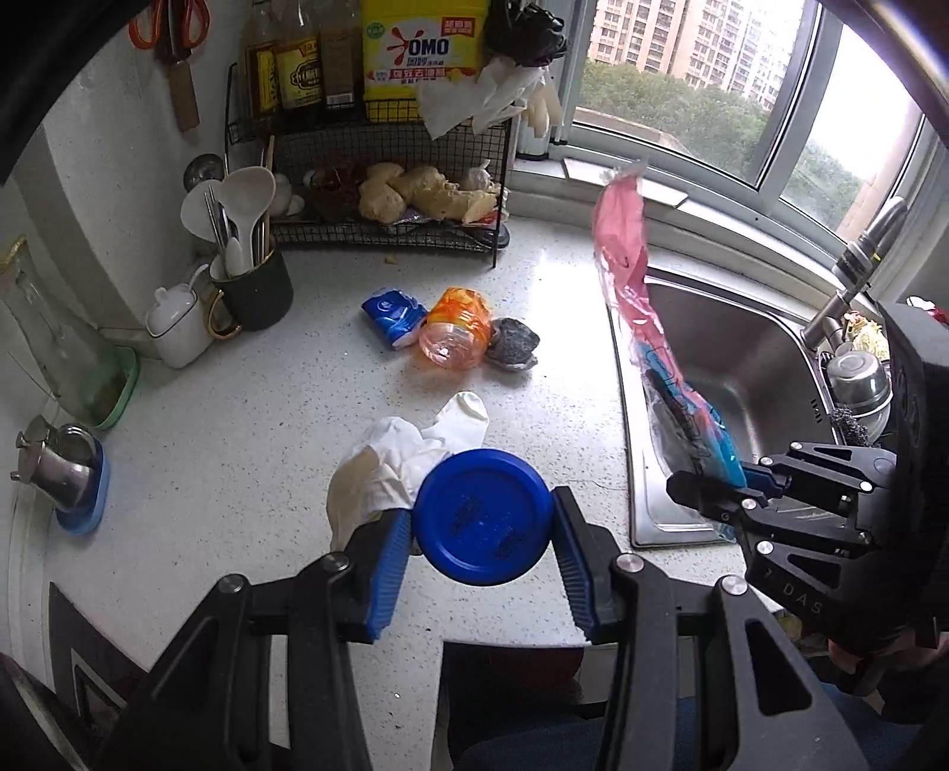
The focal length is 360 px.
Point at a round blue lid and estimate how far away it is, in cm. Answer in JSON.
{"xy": [482, 515], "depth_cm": 9.6}
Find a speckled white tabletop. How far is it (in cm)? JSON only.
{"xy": [250, 427], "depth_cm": 29.3}
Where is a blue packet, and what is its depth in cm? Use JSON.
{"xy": [392, 315], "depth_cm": 34.7}
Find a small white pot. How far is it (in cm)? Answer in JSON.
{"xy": [175, 327], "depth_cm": 27.4}
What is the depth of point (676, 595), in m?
0.07
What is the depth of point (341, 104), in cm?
29.5
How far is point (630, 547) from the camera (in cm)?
26.8
